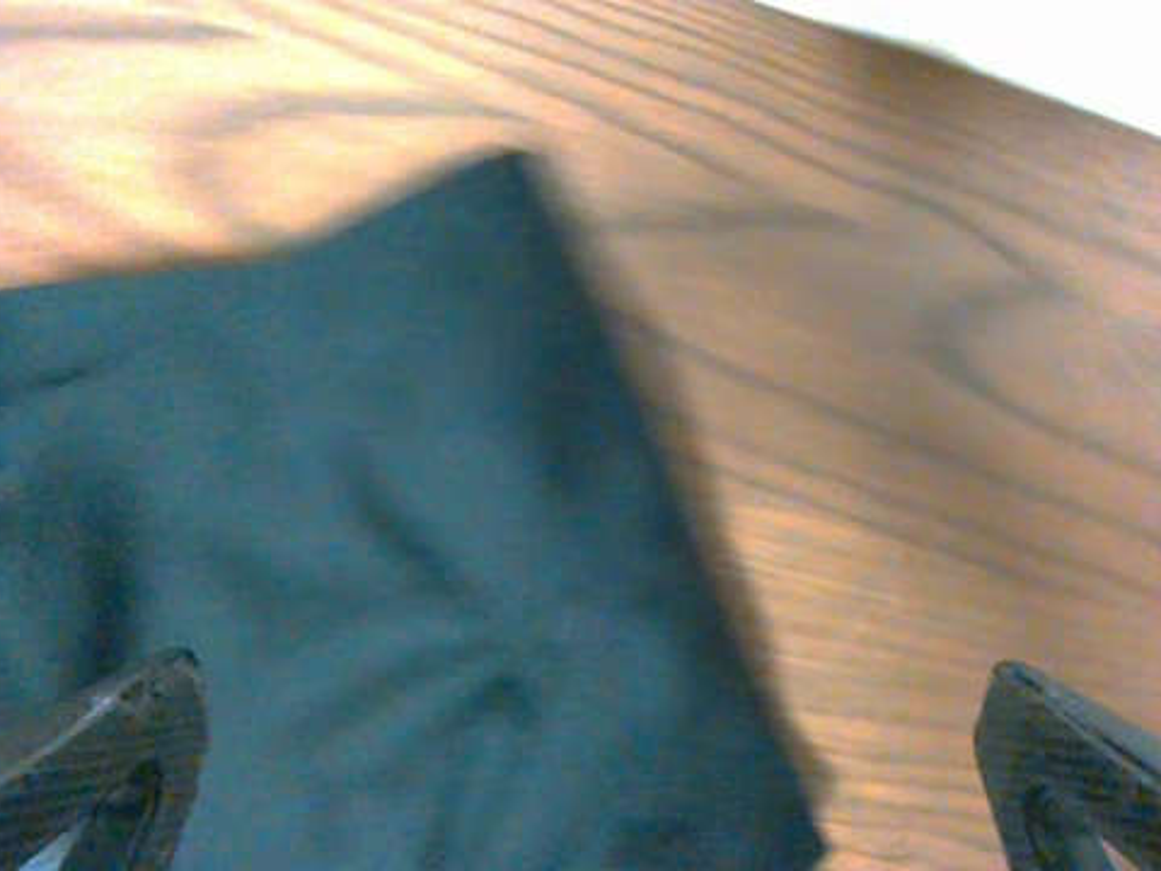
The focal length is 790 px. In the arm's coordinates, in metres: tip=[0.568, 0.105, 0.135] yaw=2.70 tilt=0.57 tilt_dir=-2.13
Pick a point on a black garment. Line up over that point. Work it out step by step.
Black garment: at (296, 468)
Going straight down, the gripper lands at: (558, 612)
Gap right in the picture ≈ -0.080 m
Gap up in the picture ≈ 0.042 m
Picture right, in the arm's axes = (cos(yaw), sin(yaw)) = (cos(2.70), sin(2.70)) = (-0.904, 0.427)
Picture up, in the arm's axes = (-sin(yaw), cos(yaw)) = (-0.427, -0.904)
Move = gap right · picture right + gap up · picture up = -0.080 · (-0.904, 0.427) + 0.042 · (-0.427, -0.904) = (0.054, -0.072) m
Target = tip + move = (0.568, 0.105) + (0.054, -0.072) = (0.622, 0.033) m
Distance to move = √(0.054² + (-0.072)²) = 0.090 m
Lined up before the move (within 0.02 m)? 0.090 ≥ 0.02, so no
